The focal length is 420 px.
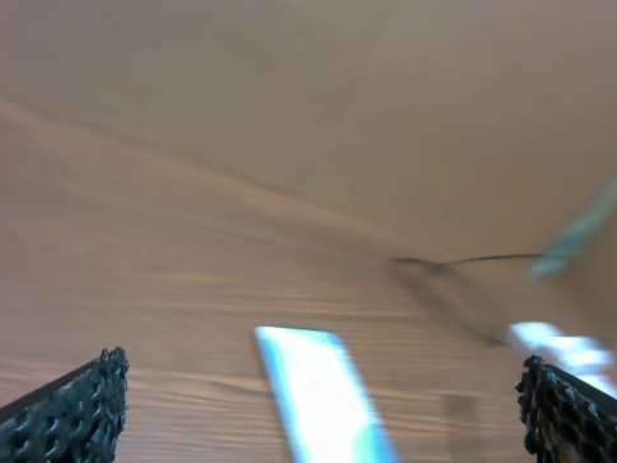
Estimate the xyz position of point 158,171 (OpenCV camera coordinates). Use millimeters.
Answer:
(-190, -76, 540)

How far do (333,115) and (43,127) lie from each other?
1.252 feet

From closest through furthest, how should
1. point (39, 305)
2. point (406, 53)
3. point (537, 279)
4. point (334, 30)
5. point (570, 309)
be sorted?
1. point (39, 305)
2. point (334, 30)
3. point (406, 53)
4. point (570, 309)
5. point (537, 279)

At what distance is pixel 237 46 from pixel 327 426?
0.467 metres

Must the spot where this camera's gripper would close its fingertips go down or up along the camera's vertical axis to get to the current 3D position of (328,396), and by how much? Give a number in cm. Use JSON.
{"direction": "down", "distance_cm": 10.7}

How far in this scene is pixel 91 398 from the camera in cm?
8.5

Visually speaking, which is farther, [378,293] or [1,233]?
[378,293]

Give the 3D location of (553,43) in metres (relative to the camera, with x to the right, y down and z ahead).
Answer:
(0.414, -0.319, 0.681)

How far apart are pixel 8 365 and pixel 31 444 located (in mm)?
236

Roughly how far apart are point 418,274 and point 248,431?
435mm

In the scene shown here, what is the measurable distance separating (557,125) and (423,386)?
0.629 m

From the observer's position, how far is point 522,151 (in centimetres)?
79.9

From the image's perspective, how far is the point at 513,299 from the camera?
2.573ft

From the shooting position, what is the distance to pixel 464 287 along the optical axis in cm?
71.3

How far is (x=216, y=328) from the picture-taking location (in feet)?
1.190

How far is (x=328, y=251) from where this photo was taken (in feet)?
1.915

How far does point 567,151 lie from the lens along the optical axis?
83.3 cm

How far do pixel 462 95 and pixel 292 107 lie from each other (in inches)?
11.60

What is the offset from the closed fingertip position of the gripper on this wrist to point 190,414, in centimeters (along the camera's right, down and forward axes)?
(-8.3, 9.0, 19.0)

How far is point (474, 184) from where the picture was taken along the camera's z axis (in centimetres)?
81.3

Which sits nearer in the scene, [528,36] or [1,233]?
[1,233]

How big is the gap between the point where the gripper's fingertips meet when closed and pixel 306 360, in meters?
0.287

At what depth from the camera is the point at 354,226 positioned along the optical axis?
701 millimetres

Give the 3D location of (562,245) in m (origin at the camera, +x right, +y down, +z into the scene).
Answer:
(0.635, 0.034, 1.011)

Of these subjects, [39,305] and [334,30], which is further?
[334,30]

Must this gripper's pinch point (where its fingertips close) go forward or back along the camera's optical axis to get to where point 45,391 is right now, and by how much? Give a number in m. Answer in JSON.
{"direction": "back", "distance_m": 0.019}

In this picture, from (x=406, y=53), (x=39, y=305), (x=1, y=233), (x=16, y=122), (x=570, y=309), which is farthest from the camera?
(x=570, y=309)
